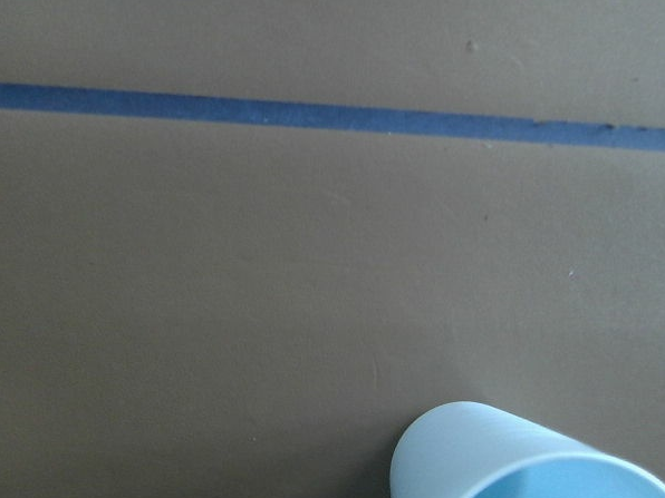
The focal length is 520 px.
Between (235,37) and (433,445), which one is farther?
(235,37)

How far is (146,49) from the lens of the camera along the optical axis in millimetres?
203

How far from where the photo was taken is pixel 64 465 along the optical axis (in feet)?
0.643

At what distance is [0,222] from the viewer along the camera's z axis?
0.648 feet

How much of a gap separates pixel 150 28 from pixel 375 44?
88 millimetres

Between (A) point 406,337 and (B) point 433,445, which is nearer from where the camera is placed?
(B) point 433,445

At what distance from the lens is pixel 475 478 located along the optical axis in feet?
0.469

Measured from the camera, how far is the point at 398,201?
207 millimetres

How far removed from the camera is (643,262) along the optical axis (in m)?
0.213

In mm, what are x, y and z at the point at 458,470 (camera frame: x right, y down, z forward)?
(37, 65, 151)

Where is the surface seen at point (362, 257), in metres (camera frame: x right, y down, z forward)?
(0.012, 0.004, 0.206)

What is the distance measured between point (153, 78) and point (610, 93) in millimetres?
185

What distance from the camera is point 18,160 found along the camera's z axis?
199 mm

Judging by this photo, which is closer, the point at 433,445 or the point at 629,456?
the point at 433,445

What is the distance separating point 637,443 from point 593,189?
0.106 metres

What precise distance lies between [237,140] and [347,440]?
12.6 centimetres

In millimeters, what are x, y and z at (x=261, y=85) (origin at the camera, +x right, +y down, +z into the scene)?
(-28, -64, 205)

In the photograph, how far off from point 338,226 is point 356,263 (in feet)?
0.053

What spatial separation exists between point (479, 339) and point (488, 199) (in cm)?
5.6

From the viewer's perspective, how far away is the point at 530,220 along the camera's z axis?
211 mm

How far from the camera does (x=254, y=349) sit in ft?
0.663
